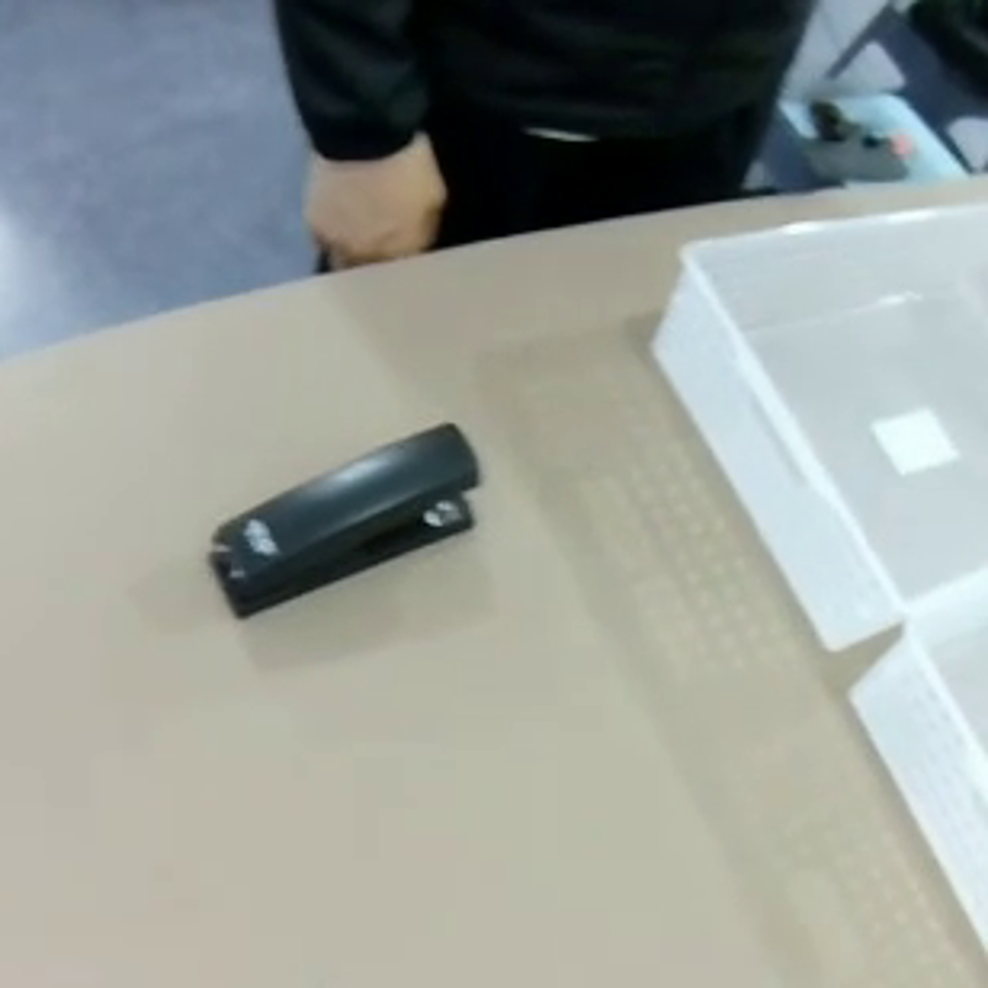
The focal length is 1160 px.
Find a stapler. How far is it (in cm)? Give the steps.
Position in the image: (351, 514)
Opposite edges: (216, 571), (479, 466)
Size in pixels = sqrt((479 - 216)**2 + (571 - 466)**2) = 283 px
True size ~ 11.8 cm
Depth = focal length * true size / size in pixels = 1160 * 11.8 / 283 = 48.4 cm
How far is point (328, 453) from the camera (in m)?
0.529
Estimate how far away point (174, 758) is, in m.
0.453
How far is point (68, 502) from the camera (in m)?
0.480
